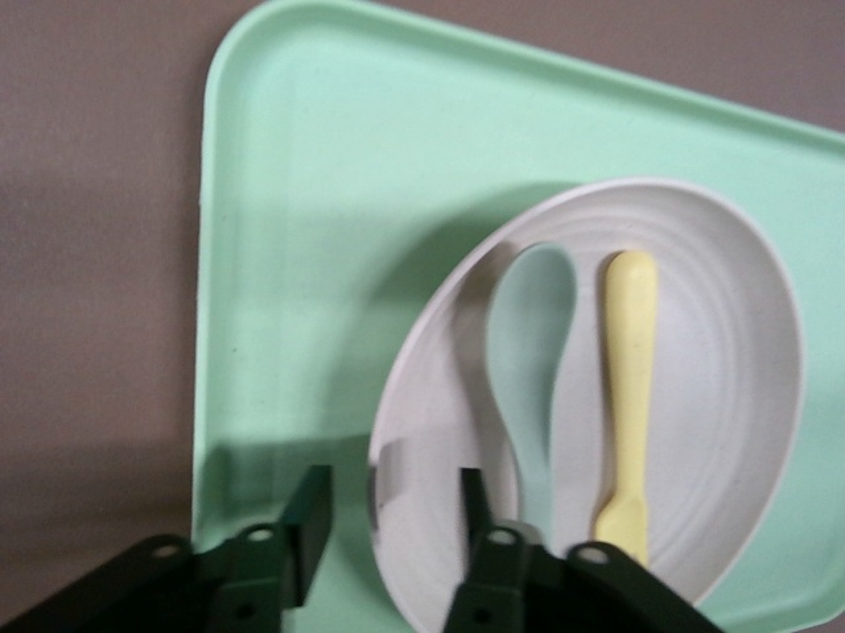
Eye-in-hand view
To line up with the spoon near 532,303, the gripper must shift right.
Comparing the plate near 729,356 with the tray near 376,137, the fingertips are nearer to the tray.
